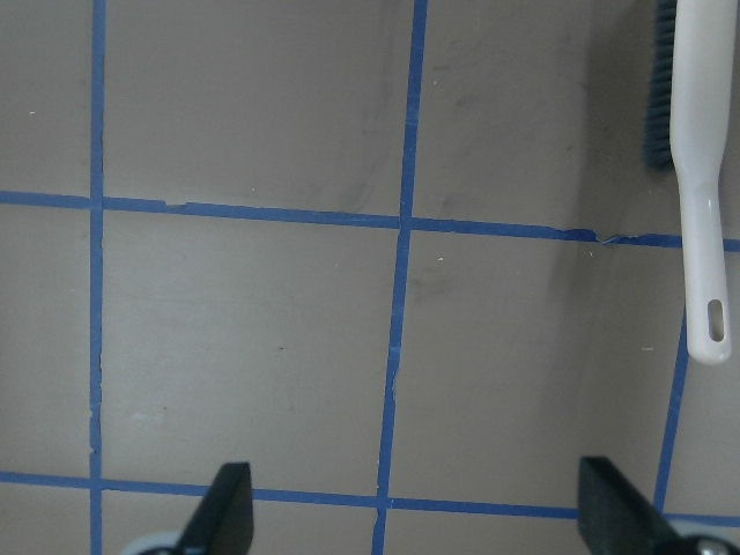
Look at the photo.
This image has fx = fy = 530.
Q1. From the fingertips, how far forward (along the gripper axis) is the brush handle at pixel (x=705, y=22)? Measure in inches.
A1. 8.4 in.

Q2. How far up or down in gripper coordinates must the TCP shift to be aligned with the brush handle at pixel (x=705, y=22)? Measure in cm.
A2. It's 21.0 cm up.

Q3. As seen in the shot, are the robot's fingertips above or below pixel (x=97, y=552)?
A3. The robot's fingertips appear above pixel (x=97, y=552) in the shot.

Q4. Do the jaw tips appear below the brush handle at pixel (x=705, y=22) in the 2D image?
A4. Yes.

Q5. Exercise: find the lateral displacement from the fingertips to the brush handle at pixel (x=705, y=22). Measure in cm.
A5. Around 21.0 cm to the right.

